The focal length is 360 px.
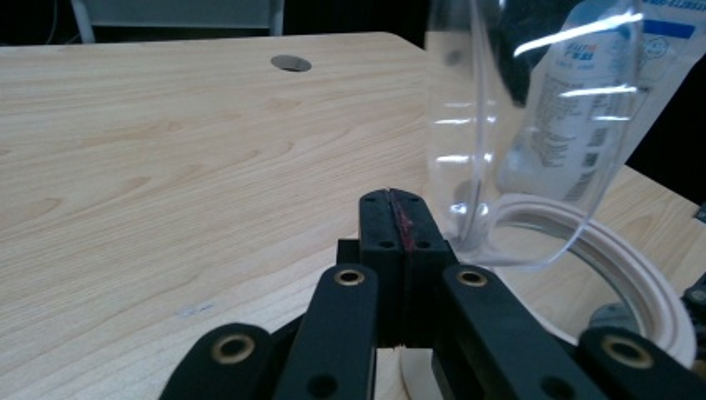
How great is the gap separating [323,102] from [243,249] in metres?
0.212

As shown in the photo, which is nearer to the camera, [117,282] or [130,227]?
[117,282]

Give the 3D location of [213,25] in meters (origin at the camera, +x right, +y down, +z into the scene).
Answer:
(-0.577, -0.722, 1.487)

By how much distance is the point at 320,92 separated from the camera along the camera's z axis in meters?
0.399

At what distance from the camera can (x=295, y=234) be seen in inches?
9.44

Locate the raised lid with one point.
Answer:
(518, 140)

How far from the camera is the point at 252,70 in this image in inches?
15.91

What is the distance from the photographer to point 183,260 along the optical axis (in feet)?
0.682

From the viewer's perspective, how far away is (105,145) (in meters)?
0.266

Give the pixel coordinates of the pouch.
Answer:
(621, 69)

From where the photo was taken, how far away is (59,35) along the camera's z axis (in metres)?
1.308

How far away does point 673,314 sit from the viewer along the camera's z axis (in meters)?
0.124

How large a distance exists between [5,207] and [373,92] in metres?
0.341

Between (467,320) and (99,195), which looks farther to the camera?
(99,195)

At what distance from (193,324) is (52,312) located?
0.065m

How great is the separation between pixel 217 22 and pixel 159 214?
1521 millimetres

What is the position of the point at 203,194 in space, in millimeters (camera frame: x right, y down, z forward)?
(-103, -4, 249)

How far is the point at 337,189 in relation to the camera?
0.282 meters

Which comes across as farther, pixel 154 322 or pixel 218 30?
pixel 218 30
